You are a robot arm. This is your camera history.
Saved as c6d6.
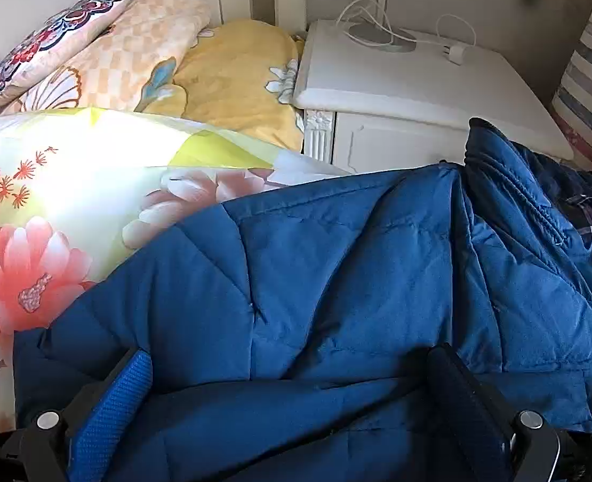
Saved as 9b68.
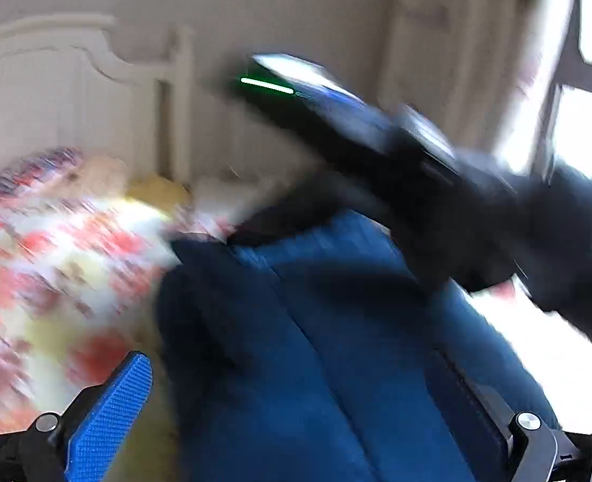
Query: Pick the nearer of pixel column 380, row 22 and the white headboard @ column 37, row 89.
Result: the white headboard @ column 37, row 89
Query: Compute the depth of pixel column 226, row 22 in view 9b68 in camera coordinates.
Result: 962mm
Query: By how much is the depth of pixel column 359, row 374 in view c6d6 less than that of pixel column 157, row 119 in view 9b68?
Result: 945mm
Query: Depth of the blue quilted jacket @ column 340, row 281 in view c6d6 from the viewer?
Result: 114mm
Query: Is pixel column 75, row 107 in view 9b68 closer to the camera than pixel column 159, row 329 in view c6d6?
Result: no
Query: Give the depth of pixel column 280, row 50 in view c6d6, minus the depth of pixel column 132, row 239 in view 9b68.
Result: 118mm
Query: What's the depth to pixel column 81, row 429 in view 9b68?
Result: 59mm
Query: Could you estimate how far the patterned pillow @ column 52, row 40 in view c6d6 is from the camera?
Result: 390mm
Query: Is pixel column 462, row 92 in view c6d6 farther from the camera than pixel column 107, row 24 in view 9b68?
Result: no
